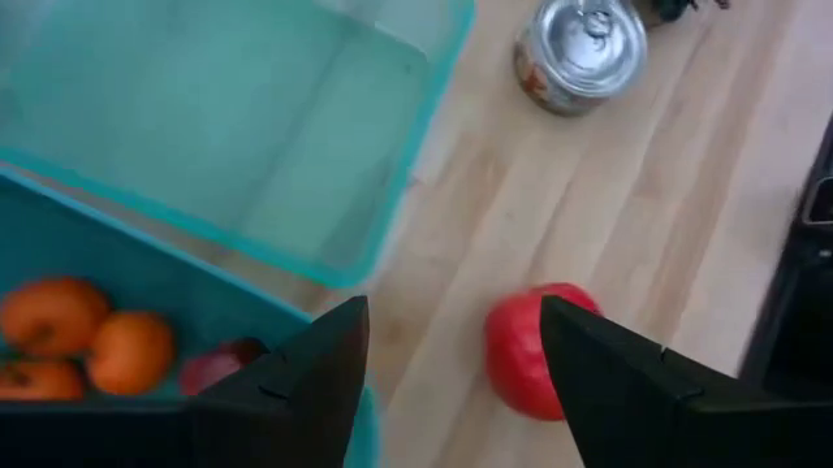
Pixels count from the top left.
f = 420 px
Tell me how much farther the gripper must advance to line up with the red ball. Use cm. A rough figure will do.
9 cm.
What distance along the pointing axis separates the jaws from the red apple at (212, 365), in cm? A rough figure will do.
8 cm.
Could you tell me the side and height adjustment to line the gripper up with the red ball, in cm? A rough figure will do.
Right 4 cm / down 8 cm.
Left/right offset of the red apple at (212, 365) with respect to the end effector, in cm? A rough figure will do.
Left 11 cm.
